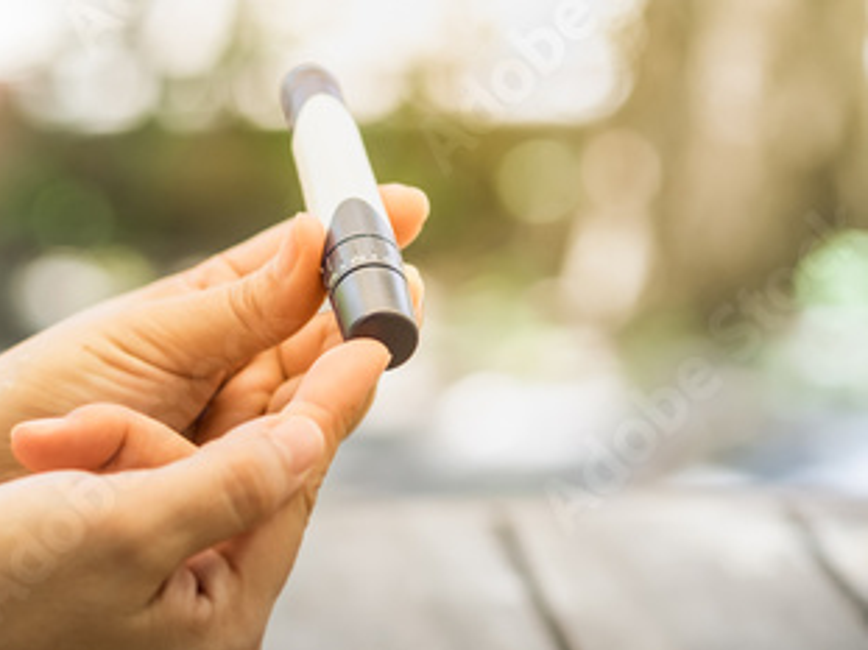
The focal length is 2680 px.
Which is farther out, the white lancet pen at (347, 216) or point (662, 534)?
point (662, 534)
how about point (219, 327), is it farther than 19 in from the camera
(yes/no)
Yes.
In this picture, how far from the camera is point (389, 570)? In inches, please. Digits only.
39.2
What distance separates point (498, 539) from the white lancet pen at (347, 216)? In inches, please. Digits only.
11.8
Camera-to-point (498, 539) range? In inches, please. Digits only.
40.2
